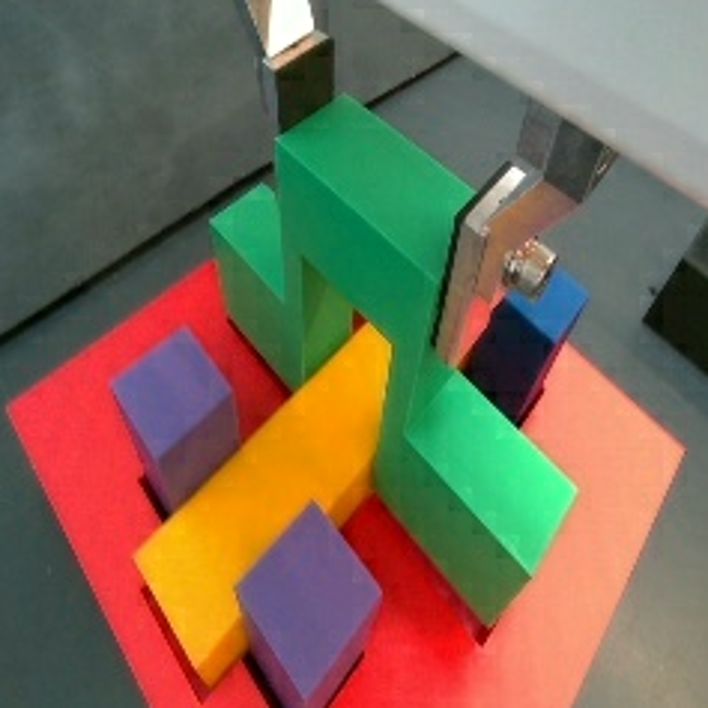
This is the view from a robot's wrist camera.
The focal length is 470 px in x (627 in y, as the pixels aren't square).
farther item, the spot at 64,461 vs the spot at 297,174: spot at 64,461
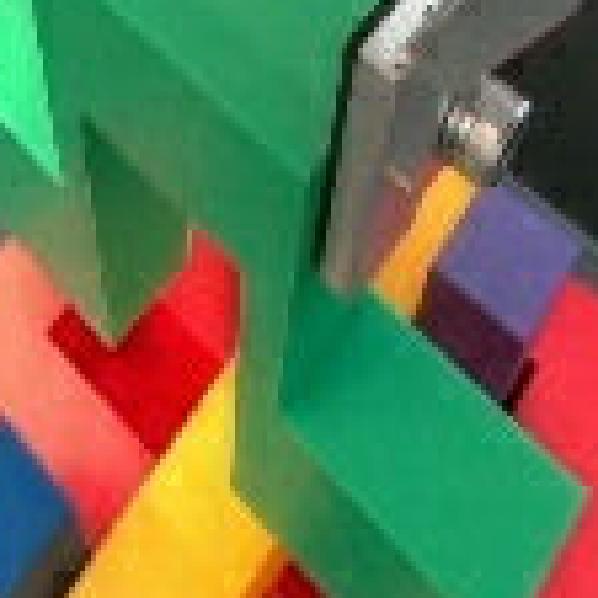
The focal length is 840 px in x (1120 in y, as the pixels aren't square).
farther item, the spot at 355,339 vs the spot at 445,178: spot at 445,178
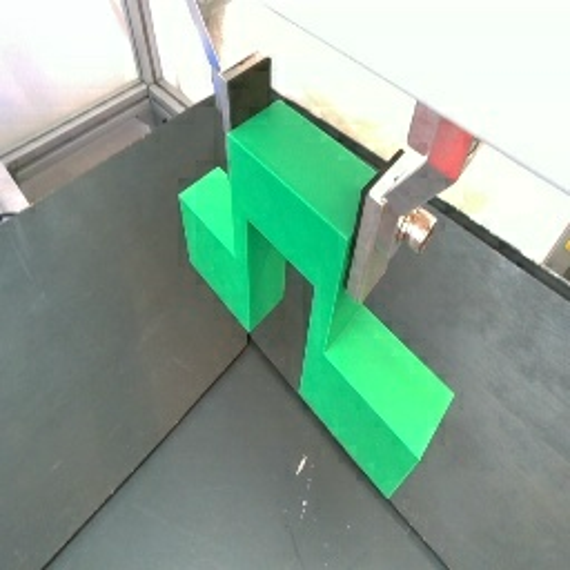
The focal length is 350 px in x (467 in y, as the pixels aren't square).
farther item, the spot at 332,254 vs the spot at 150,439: spot at 150,439
